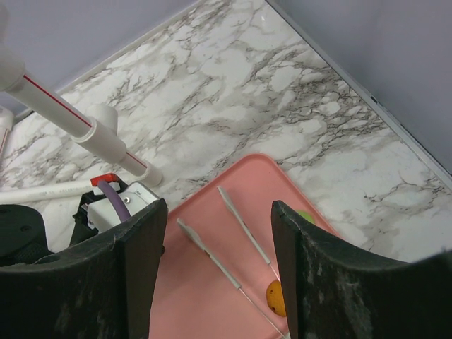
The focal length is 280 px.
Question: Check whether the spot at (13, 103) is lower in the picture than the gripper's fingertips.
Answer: no

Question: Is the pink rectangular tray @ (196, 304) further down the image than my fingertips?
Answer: yes

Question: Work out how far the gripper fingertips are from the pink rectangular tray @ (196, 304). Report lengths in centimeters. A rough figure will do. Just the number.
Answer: 28

